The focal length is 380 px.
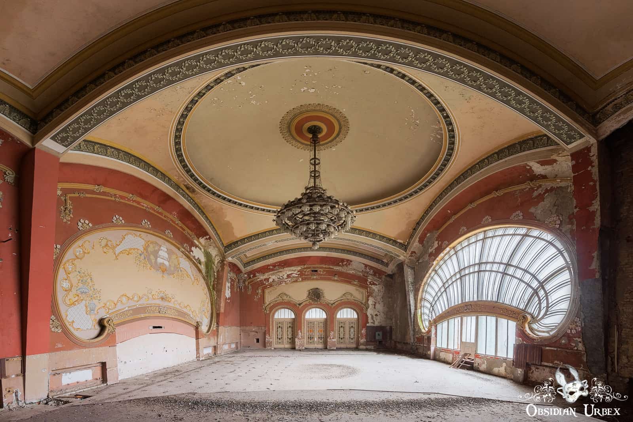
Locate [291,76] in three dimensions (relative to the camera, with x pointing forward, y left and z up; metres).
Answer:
(6.57, 0.44, 2.34)

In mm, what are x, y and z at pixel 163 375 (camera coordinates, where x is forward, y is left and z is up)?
(8188, 3306, -3567)

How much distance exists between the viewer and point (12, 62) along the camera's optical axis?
479cm

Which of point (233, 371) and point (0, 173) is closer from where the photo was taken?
point (0, 173)

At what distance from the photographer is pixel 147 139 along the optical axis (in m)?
7.65

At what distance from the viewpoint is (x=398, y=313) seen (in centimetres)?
1549

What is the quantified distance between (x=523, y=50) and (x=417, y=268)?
9186mm

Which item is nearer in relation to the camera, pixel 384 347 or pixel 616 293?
pixel 616 293

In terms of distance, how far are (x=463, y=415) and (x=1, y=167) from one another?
7239 millimetres

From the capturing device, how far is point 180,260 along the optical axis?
1038 centimetres

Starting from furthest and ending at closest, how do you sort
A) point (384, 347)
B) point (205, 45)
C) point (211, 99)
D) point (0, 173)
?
point (384, 347), point (211, 99), point (0, 173), point (205, 45)

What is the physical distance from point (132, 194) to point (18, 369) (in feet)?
14.1

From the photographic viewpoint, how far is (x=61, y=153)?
19.4 ft

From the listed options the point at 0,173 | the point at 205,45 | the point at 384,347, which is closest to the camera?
the point at 205,45

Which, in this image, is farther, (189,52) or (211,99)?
(211,99)

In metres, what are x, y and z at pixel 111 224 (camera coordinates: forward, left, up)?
(7.85, 4.24, -0.28)

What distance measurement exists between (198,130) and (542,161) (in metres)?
6.86

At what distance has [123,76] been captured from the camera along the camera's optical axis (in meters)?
4.87

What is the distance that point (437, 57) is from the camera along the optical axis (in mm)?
4680

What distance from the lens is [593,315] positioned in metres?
5.06

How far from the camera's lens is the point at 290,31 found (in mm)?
4328

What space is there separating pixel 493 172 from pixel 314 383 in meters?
5.80

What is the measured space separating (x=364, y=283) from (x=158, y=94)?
12.5 m
